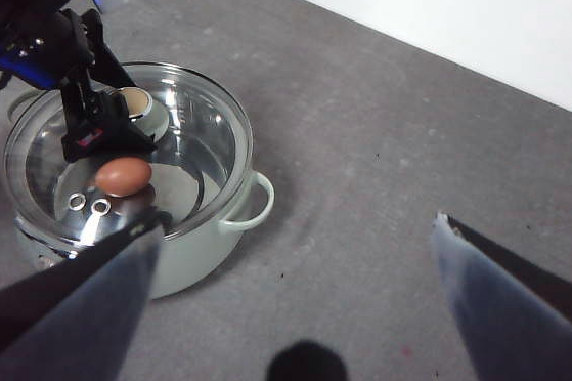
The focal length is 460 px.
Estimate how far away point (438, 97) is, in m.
0.785
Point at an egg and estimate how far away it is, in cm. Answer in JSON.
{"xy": [124, 176], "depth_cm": 46.6}
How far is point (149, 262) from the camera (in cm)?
11.7
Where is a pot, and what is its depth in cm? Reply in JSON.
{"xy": [204, 181], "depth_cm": 56.5}
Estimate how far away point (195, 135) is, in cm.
56.8
